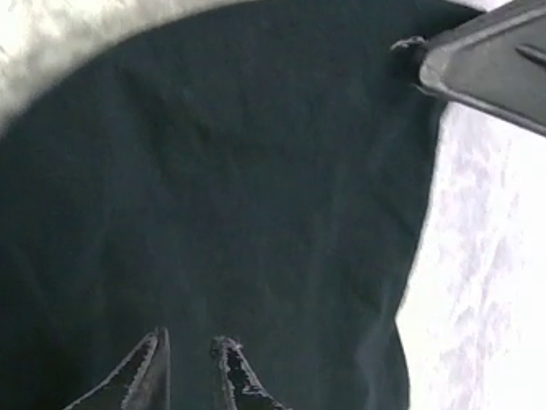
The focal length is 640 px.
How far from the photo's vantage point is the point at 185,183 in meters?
0.222

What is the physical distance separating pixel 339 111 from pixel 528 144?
0.392m

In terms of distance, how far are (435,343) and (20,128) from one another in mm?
375

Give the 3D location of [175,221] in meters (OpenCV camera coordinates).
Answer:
(-0.033, 0.006, 0.218)

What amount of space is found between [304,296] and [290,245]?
0.077 ft

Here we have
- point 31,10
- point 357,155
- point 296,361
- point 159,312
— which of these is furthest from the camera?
point 357,155

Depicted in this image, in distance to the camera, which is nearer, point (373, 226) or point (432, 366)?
point (373, 226)

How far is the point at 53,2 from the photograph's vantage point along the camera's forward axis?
0.182m

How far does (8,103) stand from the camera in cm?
17.2

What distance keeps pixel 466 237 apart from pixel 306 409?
0.273 m

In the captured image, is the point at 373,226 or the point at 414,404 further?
the point at 414,404

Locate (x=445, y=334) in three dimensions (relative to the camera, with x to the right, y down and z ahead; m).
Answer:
(0.129, 0.098, 0.486)

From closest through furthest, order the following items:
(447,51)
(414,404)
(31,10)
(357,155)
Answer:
(31,10) → (447,51) → (357,155) → (414,404)

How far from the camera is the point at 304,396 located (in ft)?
0.885

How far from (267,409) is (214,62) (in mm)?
161

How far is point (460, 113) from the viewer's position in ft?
1.504

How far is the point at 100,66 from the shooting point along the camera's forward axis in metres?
0.194

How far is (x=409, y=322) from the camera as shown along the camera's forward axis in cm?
42.4

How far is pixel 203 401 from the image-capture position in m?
0.226

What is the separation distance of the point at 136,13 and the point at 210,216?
7.2cm

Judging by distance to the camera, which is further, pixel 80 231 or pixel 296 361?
pixel 296 361

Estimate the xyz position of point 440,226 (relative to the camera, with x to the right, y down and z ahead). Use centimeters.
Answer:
(11.4, 1.6, 45.3)

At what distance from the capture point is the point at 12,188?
0.166 m
